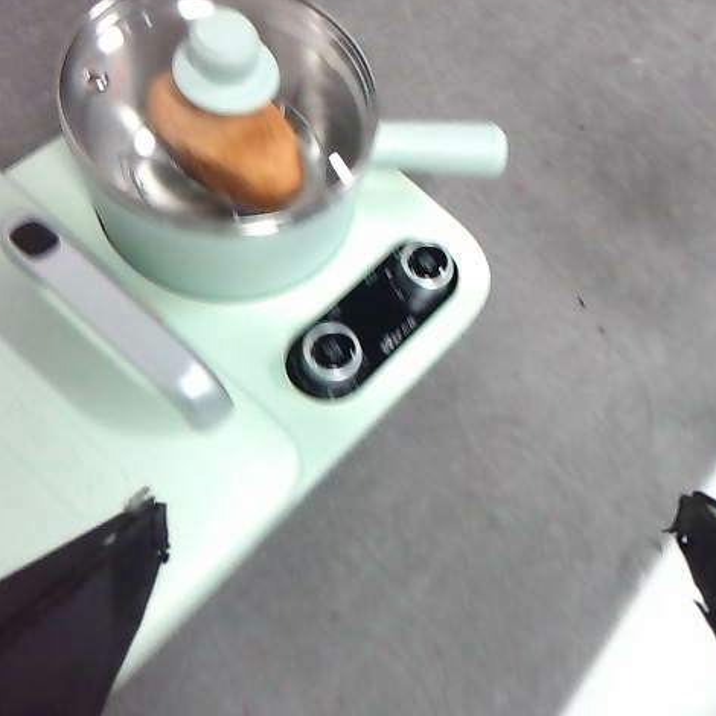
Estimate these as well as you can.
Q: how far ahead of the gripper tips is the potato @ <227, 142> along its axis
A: 25.3 centimetres
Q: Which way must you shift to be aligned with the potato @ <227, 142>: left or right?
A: Left
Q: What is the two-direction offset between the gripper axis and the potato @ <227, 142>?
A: Left 9.8 centimetres / up 4.8 centimetres
